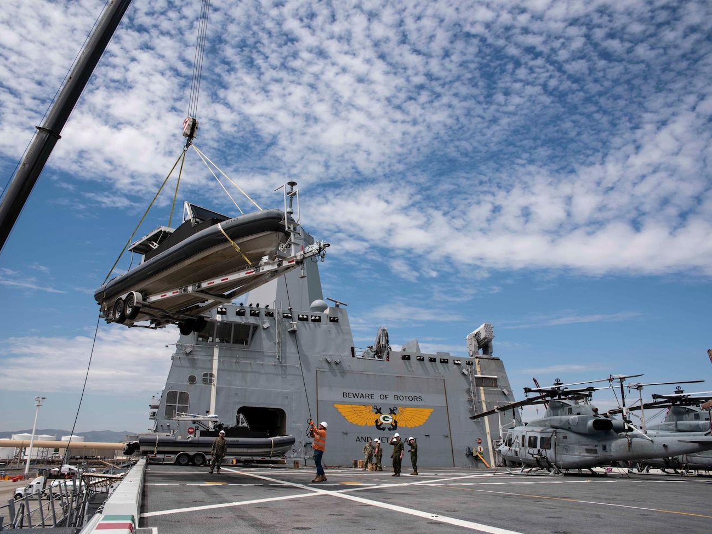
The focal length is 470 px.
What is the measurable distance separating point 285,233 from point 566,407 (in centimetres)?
1164

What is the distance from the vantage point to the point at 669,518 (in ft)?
19.3

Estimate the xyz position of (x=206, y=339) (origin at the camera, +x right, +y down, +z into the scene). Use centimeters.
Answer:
(-681, 330, 2125)

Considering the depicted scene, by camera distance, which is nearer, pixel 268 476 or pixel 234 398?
pixel 268 476

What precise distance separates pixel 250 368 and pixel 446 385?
34.2 ft

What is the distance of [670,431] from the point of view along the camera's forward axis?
1984 centimetres

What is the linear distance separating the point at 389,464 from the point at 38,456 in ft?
183

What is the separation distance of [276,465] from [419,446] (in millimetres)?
7478

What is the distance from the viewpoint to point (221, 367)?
20591 mm

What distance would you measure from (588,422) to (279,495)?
1138cm

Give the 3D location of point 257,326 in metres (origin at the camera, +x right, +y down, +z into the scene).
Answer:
(-4.64, 2.80, 21.90)

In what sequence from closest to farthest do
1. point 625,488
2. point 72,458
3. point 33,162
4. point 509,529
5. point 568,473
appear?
point 509,529, point 33,162, point 625,488, point 568,473, point 72,458

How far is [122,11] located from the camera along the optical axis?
10480 millimetres

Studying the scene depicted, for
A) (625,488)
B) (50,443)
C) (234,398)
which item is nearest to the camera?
(625,488)

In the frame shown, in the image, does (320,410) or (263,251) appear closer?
(263,251)

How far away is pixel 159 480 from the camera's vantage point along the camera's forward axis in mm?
9781

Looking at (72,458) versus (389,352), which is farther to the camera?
(72,458)

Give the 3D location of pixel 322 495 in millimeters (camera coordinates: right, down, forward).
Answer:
(-575, 3829, 7862)

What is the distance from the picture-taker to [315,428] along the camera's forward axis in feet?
37.6

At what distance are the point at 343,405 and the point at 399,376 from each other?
3483 millimetres

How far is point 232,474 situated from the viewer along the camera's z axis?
40.7ft

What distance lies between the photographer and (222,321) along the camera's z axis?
20949mm

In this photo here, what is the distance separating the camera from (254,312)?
22.0 meters
